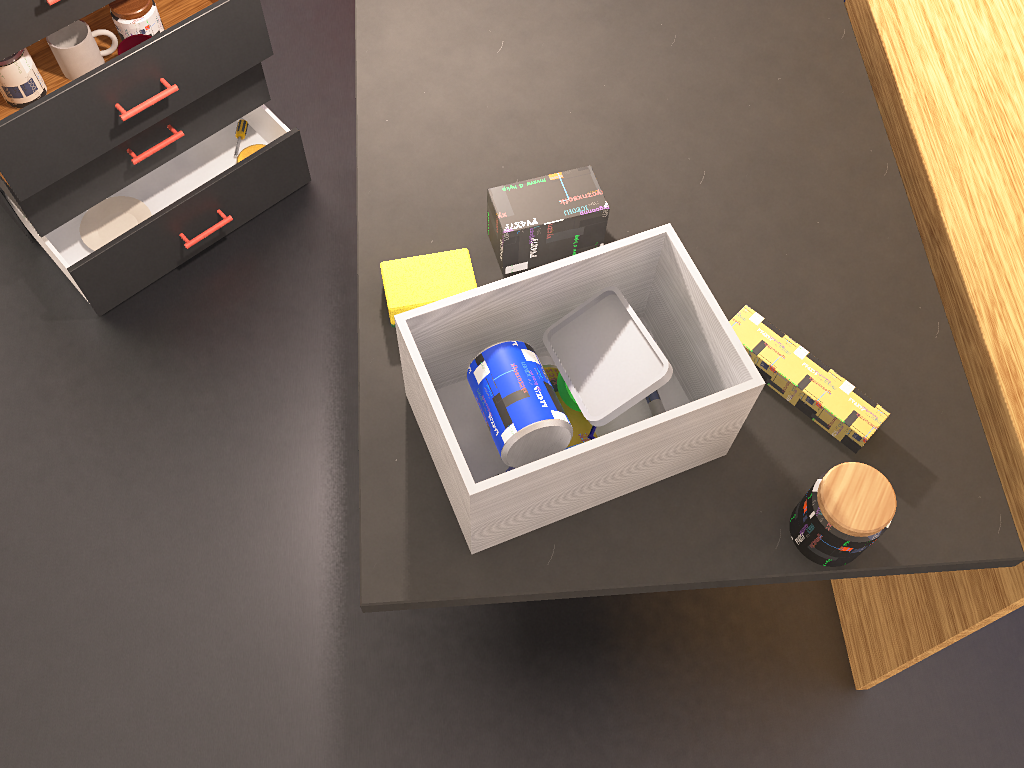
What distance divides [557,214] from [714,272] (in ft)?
0.699

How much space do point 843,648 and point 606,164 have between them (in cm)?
96.7

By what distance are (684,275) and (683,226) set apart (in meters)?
0.238

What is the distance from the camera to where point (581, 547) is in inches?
40.66

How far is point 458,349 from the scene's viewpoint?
1050mm

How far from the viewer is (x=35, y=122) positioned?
1.584 meters

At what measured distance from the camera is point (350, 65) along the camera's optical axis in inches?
90.37

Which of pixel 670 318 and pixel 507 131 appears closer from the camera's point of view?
pixel 670 318

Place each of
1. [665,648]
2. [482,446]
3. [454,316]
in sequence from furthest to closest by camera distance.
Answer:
[665,648]
[482,446]
[454,316]

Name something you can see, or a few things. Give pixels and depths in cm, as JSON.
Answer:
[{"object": "tray", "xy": [606, 356], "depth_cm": 98.7}, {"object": "box", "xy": [546, 218], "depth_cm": 112.4}]

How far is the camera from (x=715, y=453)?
106.6cm

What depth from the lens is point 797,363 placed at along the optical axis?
43.26 inches

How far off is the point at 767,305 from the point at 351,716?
971 millimetres

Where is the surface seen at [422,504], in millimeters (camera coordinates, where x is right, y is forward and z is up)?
(-95, 1050, -128)

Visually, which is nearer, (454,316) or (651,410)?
(454,316)

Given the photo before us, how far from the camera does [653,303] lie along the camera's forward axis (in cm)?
111.4

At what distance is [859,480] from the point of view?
96.1 centimetres

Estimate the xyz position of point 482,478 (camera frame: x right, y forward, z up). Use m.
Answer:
(-0.032, 1.062, -0.101)
